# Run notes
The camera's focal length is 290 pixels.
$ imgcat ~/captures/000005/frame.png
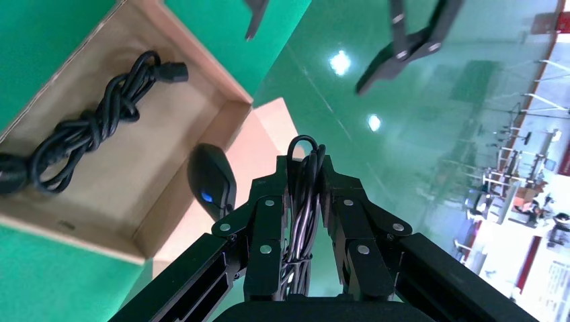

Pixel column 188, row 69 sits 36.8 cm from the camera.
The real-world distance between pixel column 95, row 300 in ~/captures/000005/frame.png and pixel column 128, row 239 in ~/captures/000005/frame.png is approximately 8.3 cm.
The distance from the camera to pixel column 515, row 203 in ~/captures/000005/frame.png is 460.9 cm.
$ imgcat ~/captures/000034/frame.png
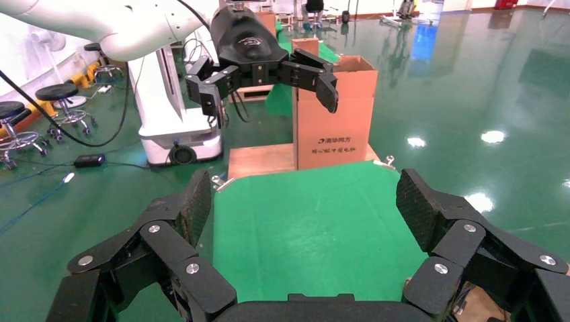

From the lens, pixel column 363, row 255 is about 67.2 cm away.
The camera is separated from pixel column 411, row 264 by 65.0 cm.
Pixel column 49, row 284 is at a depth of 149.9 cm.
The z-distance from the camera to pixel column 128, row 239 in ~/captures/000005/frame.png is 36.8 cm.
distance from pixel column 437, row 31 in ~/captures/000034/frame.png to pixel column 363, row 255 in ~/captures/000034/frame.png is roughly 647.5 cm
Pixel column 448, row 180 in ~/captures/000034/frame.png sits 203.8 cm from the camera.
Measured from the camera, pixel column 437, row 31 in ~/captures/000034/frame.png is 575.7 cm away.
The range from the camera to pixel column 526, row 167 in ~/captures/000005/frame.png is 469.2 cm.
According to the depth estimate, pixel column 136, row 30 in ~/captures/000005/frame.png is 31.5 cm from the camera.
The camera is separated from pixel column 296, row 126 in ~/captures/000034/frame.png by 161.7 cm.
